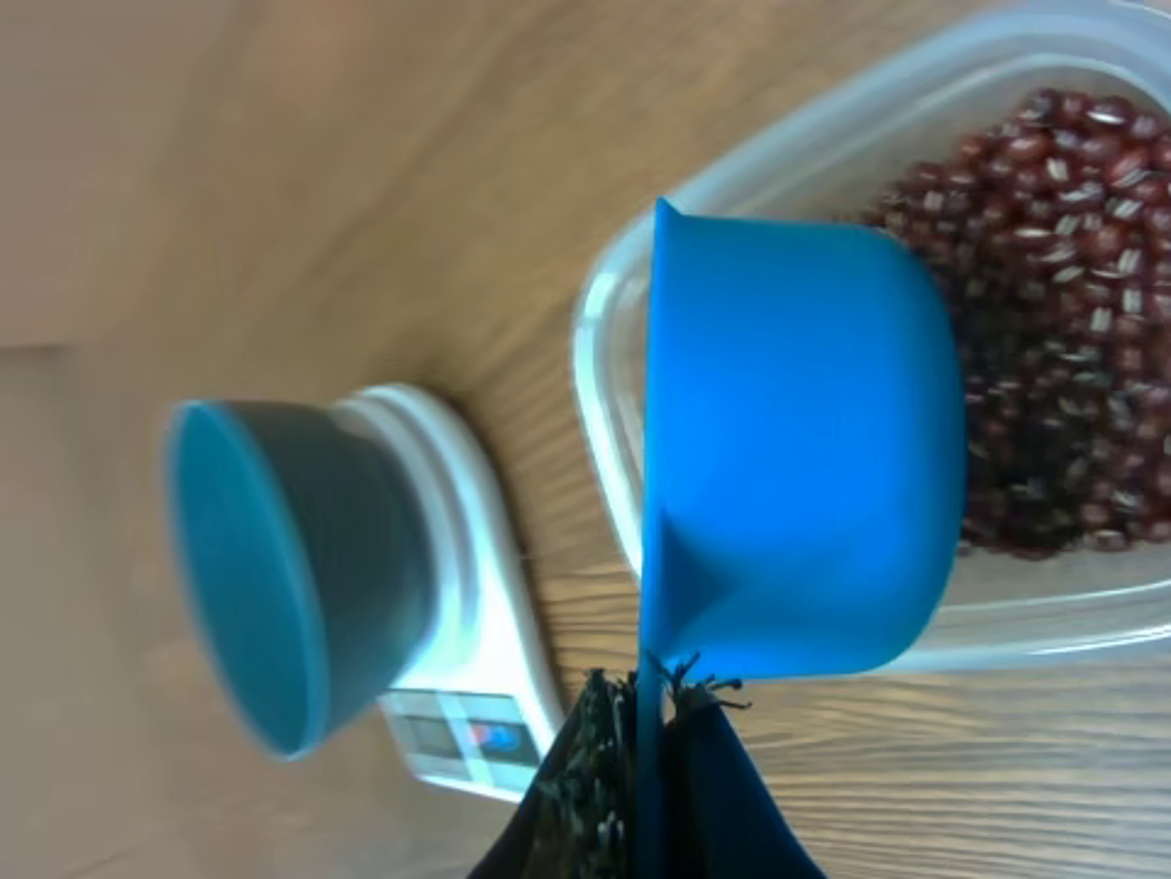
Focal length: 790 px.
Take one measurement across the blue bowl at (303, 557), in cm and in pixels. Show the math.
Physical size ~ 13.7 cm
Opposite edges: (268, 404), (344, 722)
Size in pixels = sqrt((344 - 268)**2 + (722 - 404)**2) = 327 px
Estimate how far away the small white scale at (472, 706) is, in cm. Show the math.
Physical size ~ 21.8 cm
Opposite edges: (386, 386), (495, 796)
Size in pixels = sqrt((495 - 386)**2 + (796 - 386)**2) = 424 px
Depth = focal length * physical size / size in pixels = 790 * 21.8 / 424 = 40.6 cm
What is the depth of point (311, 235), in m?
0.470
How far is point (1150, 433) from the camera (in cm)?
15.2
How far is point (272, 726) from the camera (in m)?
0.381
